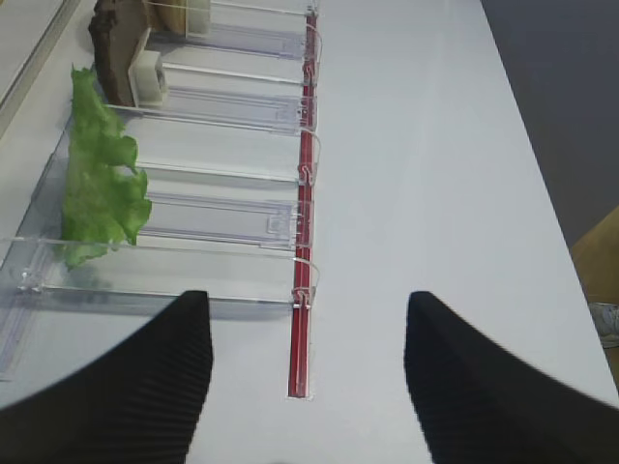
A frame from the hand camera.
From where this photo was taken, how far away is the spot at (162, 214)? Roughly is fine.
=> 13 inches
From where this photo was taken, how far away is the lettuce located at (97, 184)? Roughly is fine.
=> 10 inches
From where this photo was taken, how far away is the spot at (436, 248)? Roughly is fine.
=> 14 inches
